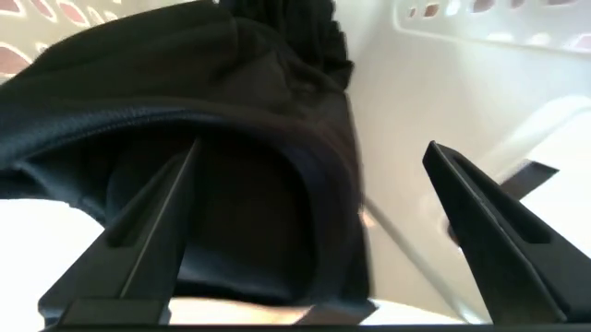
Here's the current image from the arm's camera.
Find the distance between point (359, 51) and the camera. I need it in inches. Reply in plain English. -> I'd say 15.2 inches.
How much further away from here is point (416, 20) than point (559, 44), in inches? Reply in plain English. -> by 5.5 inches
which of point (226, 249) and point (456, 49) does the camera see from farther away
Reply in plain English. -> Point (456, 49) is the more distant one.
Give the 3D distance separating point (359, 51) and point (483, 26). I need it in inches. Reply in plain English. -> Approximately 6.0 inches.
